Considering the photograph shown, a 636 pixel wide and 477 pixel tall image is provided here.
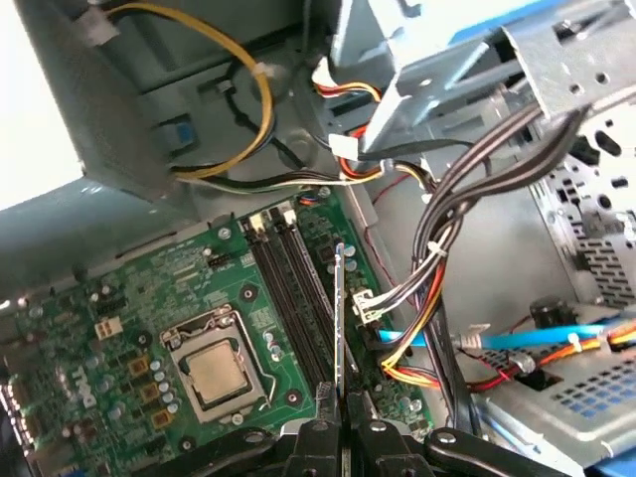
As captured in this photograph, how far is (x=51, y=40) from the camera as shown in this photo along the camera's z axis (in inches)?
5.53

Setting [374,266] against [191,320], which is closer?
[191,320]

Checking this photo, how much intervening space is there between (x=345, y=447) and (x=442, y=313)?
0.404 ft

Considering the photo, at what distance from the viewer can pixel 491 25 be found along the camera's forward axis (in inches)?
4.89

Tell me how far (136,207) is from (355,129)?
0.529 feet

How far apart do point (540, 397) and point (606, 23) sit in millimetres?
157

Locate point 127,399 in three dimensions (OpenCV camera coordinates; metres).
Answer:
(-0.124, 0.102, 0.256)

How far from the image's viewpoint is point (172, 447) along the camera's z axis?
256 millimetres

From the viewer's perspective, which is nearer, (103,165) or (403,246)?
(103,165)

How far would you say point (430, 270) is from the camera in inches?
8.46

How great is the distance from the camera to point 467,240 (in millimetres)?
293

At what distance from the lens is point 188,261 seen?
26.3 centimetres

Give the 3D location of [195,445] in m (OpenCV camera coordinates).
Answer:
(-0.079, 0.131, 0.254)

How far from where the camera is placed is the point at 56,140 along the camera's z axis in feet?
0.399

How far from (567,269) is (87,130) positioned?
31.8 centimetres

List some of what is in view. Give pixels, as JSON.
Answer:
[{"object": "ram", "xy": [341, 318]}, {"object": "blue cable", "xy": [557, 336]}]

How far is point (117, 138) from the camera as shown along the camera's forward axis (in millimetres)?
171
